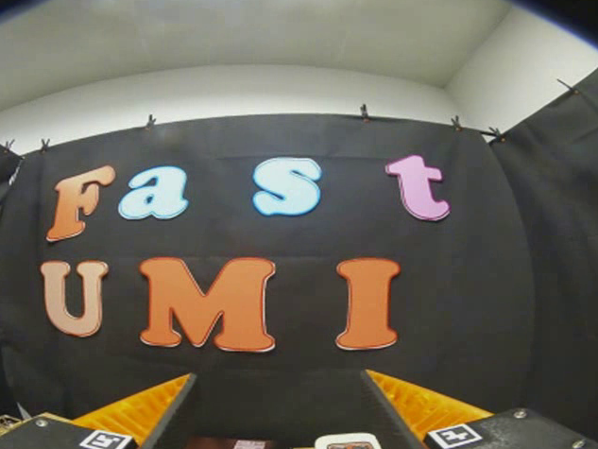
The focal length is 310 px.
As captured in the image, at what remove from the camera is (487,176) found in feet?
3.75

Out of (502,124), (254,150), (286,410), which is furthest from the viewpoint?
(502,124)

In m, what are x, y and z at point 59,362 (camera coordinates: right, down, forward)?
(-0.878, 0.537, 0.764)

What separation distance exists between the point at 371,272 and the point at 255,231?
39.6 centimetres

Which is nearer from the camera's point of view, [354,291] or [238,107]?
[354,291]

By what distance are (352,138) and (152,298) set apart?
3.221 feet

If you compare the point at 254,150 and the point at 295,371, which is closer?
the point at 295,371

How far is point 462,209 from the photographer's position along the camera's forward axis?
3.512ft

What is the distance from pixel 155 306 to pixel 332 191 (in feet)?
2.37

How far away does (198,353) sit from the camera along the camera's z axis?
2.672 feet

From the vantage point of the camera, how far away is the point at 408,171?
1.11 m

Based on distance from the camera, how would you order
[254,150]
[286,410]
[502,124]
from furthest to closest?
[502,124], [254,150], [286,410]

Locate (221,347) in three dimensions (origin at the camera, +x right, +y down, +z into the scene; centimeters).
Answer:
(-22.7, 41.0, 82.2)

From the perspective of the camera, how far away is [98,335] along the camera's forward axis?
2.675 ft

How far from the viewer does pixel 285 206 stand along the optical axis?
1.02 meters

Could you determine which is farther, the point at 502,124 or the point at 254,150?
the point at 502,124

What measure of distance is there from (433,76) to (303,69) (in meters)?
1.41

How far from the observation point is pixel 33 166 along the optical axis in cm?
105.5

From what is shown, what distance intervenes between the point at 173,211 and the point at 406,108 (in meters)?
2.60

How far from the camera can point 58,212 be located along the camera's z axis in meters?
0.99

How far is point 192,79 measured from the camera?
2471mm

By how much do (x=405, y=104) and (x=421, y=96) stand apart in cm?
32.9

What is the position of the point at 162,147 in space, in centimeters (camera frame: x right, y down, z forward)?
(-53.1, -36.8, 111.8)
